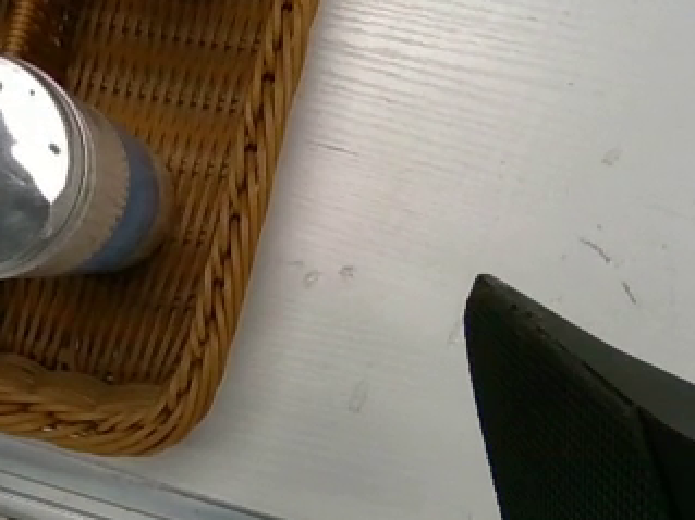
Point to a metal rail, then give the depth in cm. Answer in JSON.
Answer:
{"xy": [203, 514], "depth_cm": 35.9}

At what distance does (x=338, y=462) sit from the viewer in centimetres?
36.2

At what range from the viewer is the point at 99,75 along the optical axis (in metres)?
0.35

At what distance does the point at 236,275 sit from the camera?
0.987 ft

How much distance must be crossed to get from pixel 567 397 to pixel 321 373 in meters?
0.26

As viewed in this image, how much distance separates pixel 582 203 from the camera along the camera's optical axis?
0.37 meters

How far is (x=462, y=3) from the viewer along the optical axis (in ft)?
1.20

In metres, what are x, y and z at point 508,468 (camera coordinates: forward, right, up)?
(0.130, 0.023, -0.030)

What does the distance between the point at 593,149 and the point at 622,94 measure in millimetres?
26

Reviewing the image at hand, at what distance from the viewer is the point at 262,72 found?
0.30 m

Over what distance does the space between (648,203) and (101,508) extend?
26.1cm

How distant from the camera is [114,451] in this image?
0.30 meters

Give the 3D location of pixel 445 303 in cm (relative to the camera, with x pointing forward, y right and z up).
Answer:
(36.3, 4.0, -1.7)

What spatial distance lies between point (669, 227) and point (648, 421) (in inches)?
11.70

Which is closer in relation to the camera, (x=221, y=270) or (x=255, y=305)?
(x=221, y=270)

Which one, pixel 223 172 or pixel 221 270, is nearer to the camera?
pixel 221 270

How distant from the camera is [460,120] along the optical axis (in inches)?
14.34
